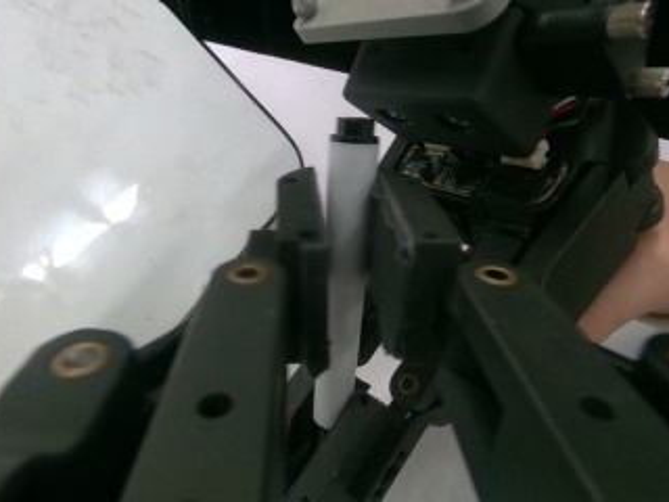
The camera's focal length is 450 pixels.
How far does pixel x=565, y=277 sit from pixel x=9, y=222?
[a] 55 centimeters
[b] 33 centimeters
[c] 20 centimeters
c
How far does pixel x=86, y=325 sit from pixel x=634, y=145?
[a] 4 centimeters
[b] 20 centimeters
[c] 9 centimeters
b
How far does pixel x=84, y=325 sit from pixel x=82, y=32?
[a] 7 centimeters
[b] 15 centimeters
b
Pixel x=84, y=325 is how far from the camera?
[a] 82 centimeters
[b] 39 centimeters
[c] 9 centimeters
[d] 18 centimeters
d
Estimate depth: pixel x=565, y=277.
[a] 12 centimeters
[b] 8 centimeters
a
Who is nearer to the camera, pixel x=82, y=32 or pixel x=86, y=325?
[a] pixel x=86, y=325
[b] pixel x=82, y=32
a
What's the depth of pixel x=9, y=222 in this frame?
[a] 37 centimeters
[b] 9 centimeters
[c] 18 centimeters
c
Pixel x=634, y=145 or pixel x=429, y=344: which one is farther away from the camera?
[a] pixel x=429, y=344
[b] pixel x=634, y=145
b
